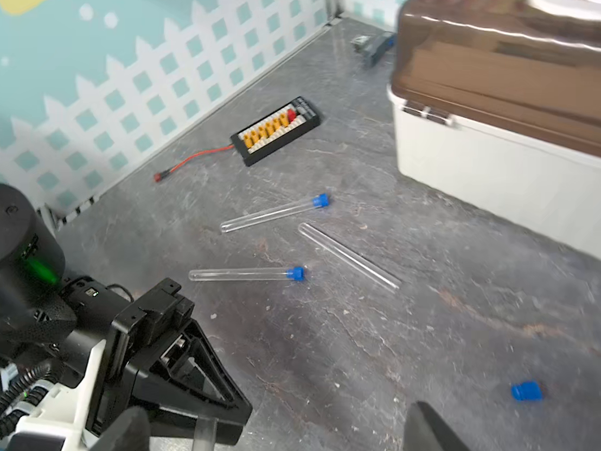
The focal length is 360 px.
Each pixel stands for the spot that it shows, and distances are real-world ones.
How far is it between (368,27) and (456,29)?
0.471 m

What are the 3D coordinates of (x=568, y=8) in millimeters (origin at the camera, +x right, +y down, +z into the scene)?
(205, -156, 300)

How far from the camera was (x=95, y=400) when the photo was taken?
22.3 cm

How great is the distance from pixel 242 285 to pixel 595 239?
39.0 cm

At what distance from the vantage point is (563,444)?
0.329m

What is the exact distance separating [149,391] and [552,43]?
380 mm

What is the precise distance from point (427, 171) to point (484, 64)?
14.9cm

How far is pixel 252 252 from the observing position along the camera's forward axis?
0.504 metres

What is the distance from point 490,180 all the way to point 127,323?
0.389 m

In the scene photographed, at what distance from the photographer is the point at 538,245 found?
0.432 meters

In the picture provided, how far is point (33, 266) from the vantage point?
214 millimetres

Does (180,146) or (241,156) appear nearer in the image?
(241,156)

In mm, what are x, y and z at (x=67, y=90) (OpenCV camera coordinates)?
(-397, -213, 589)

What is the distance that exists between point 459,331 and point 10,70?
0.705m

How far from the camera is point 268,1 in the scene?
2.456ft

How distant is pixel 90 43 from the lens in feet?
1.902

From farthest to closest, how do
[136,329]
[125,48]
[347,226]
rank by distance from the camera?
[125,48]
[347,226]
[136,329]

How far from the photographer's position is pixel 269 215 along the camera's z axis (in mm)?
534

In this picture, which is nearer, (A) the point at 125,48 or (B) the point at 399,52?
(B) the point at 399,52

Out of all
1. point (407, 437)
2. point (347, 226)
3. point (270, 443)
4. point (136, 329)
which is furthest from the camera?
point (347, 226)

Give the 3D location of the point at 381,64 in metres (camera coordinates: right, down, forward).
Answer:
(0.143, -0.271, 0.679)

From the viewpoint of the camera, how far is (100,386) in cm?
23.0

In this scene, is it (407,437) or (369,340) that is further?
(369,340)
